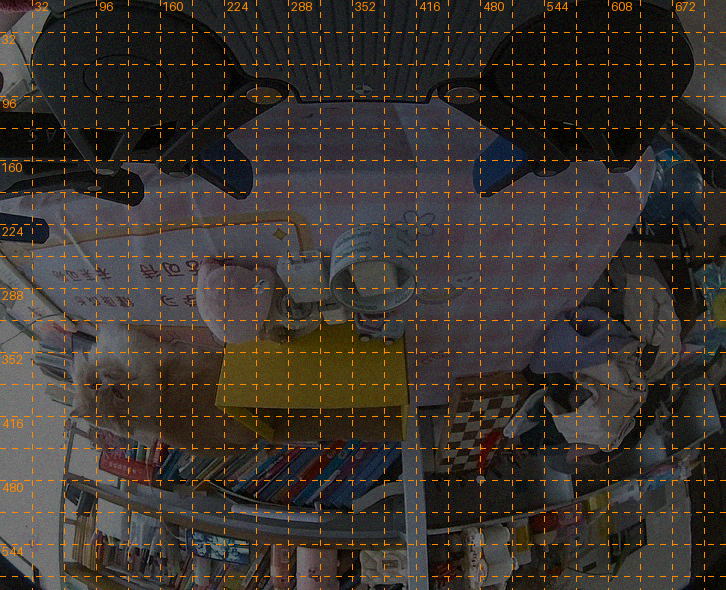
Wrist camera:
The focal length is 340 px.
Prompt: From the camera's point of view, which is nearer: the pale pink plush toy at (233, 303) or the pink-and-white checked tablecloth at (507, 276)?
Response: pale pink plush toy

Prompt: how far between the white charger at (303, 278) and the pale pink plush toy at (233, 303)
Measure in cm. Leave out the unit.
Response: 7.3

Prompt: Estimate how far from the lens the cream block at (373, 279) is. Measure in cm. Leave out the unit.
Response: 32.4

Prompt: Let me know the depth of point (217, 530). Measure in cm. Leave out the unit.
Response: 54.3

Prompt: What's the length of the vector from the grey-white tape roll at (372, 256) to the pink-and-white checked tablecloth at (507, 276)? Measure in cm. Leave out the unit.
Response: 18.2

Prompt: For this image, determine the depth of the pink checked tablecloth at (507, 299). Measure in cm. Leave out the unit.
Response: 40.4

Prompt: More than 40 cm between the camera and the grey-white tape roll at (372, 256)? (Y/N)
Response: N

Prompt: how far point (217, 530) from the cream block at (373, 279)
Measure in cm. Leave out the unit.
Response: 68.4

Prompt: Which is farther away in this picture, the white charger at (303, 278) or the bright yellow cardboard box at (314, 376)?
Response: bright yellow cardboard box

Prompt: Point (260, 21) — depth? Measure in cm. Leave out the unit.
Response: 3.8

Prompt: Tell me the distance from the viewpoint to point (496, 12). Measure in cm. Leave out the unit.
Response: 3.6

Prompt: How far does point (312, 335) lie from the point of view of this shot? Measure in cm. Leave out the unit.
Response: 42.1

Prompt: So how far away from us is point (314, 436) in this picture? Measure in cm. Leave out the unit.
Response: 53.1

